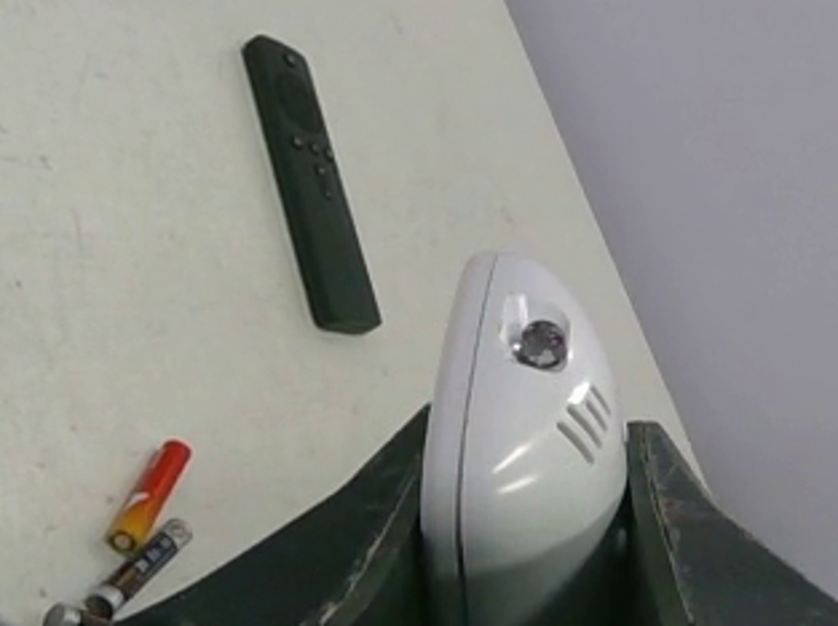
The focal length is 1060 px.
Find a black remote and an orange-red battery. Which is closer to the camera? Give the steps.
Black remote: pixel (301, 153), depth: about 49.1 cm
Orange-red battery: pixel (140, 509), depth: about 32.6 cm
Comparison: 32.6 < 49.1
Answer: orange-red battery
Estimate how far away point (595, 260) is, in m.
0.85
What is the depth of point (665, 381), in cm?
90.2
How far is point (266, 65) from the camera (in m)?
0.50
